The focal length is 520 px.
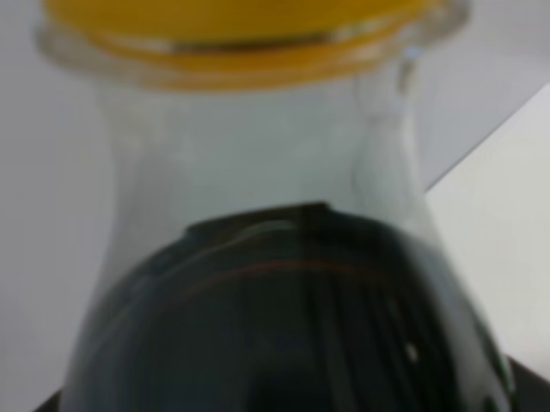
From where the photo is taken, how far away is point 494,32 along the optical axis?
424 mm

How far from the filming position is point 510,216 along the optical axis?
0.35 m

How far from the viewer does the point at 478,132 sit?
39.6cm

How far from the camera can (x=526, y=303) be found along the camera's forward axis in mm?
302

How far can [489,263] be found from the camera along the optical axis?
328 mm

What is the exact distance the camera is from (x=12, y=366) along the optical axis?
9.71 inches

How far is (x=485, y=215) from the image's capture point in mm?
359

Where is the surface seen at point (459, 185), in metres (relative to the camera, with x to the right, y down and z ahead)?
(0.132, -0.013, 0.375)

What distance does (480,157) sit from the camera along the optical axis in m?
0.39

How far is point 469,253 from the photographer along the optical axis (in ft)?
1.10
